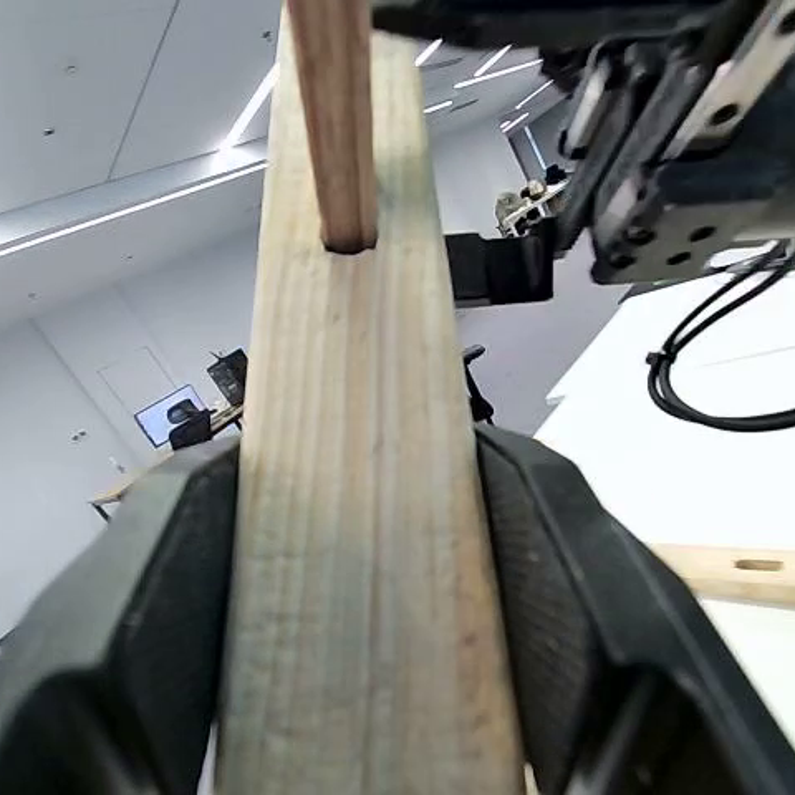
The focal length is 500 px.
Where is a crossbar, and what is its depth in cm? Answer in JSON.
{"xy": [333, 118], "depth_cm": 8.7}
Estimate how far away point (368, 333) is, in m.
0.09
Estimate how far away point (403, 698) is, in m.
0.07
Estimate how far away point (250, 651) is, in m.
0.07
